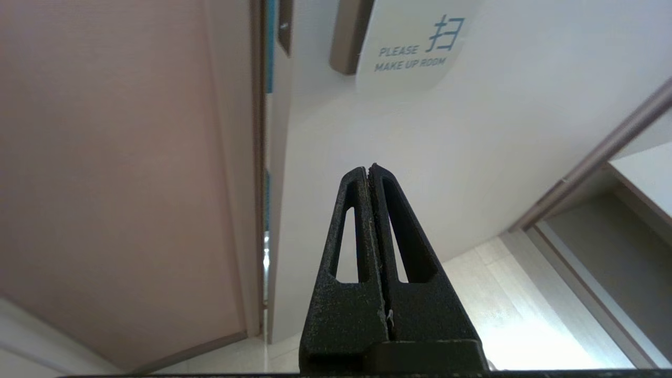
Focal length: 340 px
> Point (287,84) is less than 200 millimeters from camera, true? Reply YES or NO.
NO
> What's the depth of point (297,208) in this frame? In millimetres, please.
466 millimeters
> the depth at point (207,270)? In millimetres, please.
615 millimeters
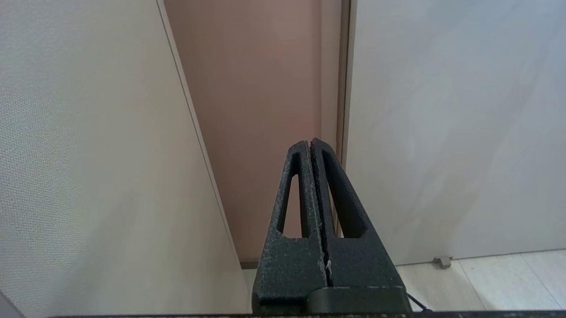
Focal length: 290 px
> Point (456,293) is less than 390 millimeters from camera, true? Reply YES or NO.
NO
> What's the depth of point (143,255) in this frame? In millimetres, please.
301 millimeters
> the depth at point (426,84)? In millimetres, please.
516 millimeters
